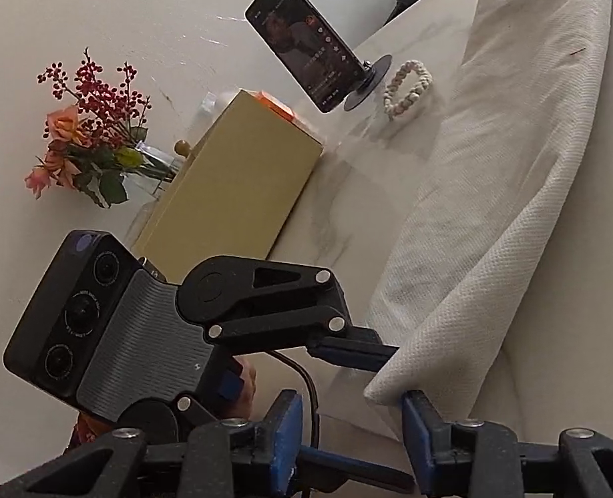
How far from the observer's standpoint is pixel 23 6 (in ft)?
2.799

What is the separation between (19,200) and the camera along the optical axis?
33.19 inches

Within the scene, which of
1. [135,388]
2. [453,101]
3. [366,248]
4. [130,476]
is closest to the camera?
[130,476]

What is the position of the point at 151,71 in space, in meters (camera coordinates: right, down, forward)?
(-0.328, -0.373, 0.965)

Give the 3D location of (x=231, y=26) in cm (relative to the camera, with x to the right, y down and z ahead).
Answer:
(-17.7, -50.5, 104.7)

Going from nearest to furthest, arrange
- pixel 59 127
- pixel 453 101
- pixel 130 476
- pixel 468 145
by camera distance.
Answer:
pixel 130 476 → pixel 468 145 → pixel 453 101 → pixel 59 127

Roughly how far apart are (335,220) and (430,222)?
172 mm

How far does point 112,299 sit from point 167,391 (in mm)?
55

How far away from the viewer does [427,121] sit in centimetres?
37.0

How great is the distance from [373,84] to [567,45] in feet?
1.164

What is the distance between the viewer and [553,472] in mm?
81

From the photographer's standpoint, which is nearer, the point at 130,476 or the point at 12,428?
the point at 130,476

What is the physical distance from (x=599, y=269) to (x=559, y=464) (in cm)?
10.8

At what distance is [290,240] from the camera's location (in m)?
0.495

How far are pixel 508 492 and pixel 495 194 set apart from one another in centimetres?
17.8

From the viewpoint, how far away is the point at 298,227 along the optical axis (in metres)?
0.494

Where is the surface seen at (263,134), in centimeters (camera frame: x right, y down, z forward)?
(-4.7, -12.4, 53.0)

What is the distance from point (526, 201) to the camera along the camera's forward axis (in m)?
0.192

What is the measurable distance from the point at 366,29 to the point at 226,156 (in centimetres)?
86.8

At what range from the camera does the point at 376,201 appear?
36.9 cm

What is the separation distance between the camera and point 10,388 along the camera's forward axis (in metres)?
0.810

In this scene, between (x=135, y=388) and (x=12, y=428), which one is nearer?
(x=135, y=388)

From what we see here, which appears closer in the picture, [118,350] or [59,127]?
[118,350]
